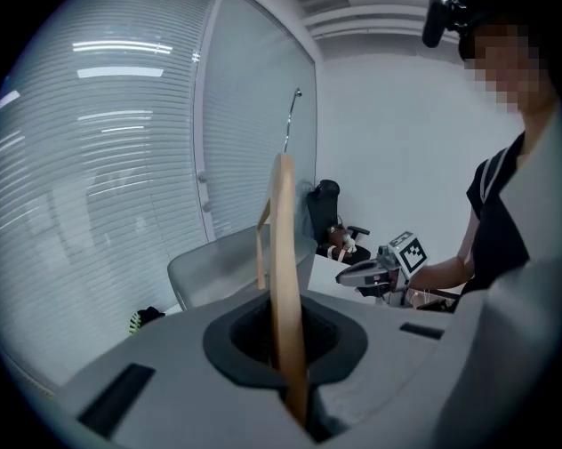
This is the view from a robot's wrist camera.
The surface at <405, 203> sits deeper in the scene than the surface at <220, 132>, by 64.9cm.
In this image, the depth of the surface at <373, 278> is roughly 23.4cm.
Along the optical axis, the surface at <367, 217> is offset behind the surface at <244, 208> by 68.2cm.
